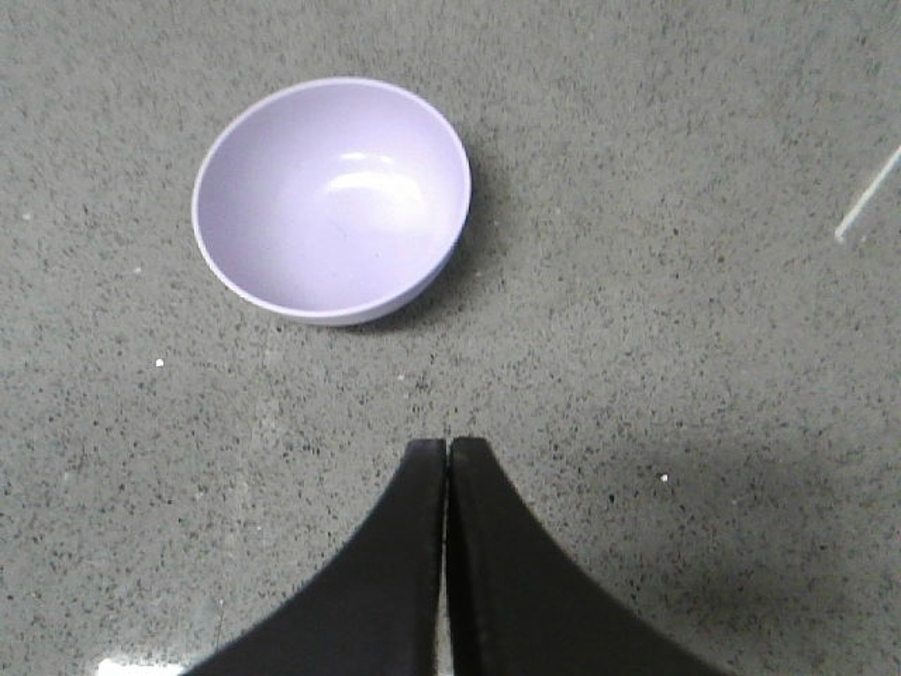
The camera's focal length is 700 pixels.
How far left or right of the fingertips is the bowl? Probably 61 mm left.
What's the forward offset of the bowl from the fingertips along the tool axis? Still 275 mm.
